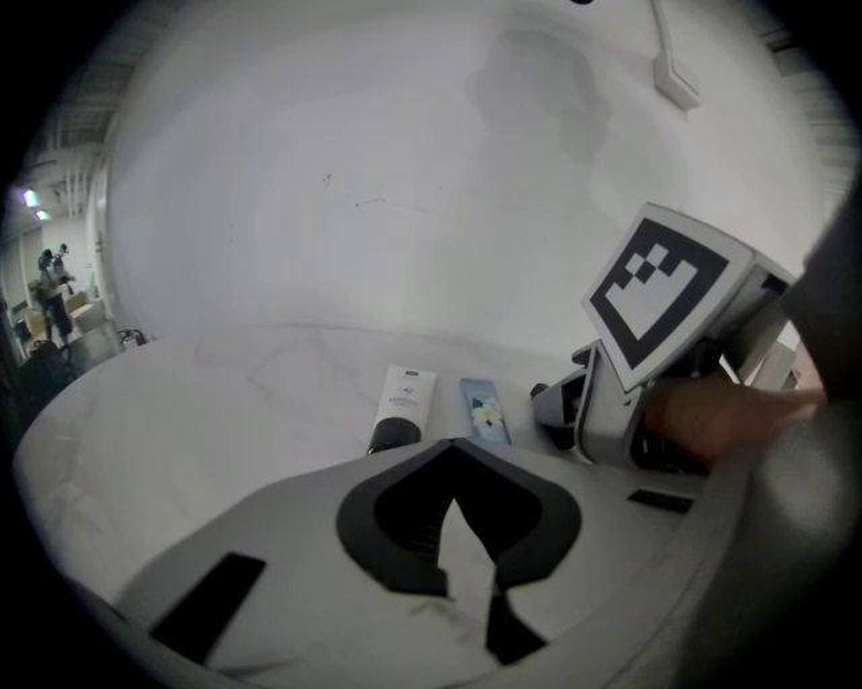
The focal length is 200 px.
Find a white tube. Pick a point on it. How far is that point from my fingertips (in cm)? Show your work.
Where the fingertips would meet: at (455, 433), depth ≈ 11.0 cm
White tube: at (400, 403), depth ≈ 14.3 cm
Forward = object depth - fingertip depth = 14.3 - 11.0 = 3.3 cm
Right of the fingertips ≈ -3.8 cm
Down from the fingertips ≈ -0.8 cm
Total distance = √(forward² + right² + down²) = √(3.3² + (-3.8)² + (-0.8)²) = 5.1 cm
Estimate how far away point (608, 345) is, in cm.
7.6
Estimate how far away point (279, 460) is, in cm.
10.4
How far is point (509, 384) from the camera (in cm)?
22.9
